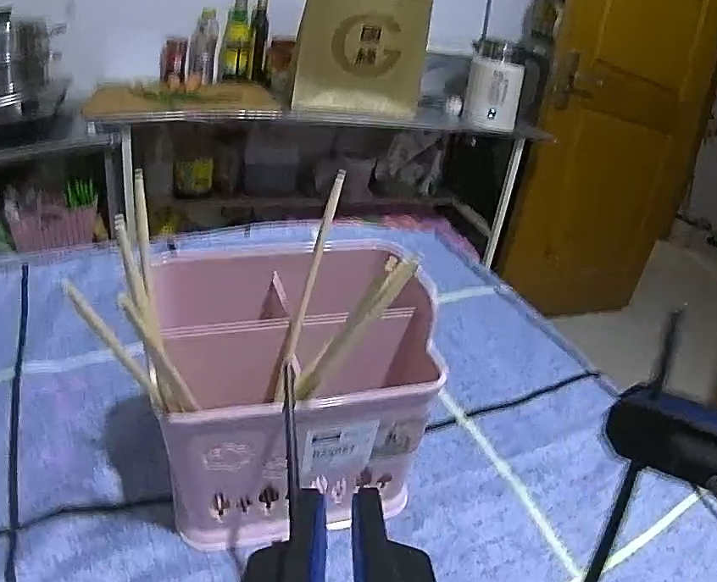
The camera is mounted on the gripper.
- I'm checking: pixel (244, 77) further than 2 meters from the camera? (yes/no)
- No
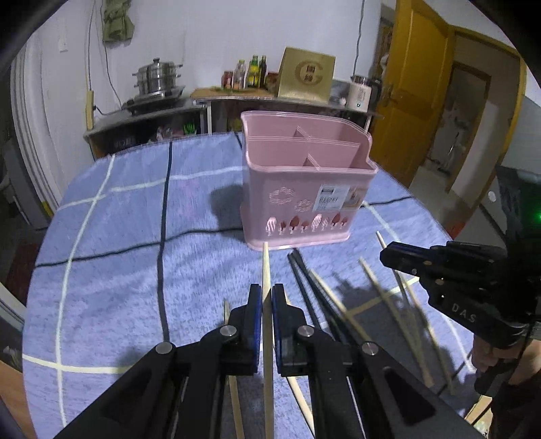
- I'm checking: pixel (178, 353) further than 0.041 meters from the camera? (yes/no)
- Yes
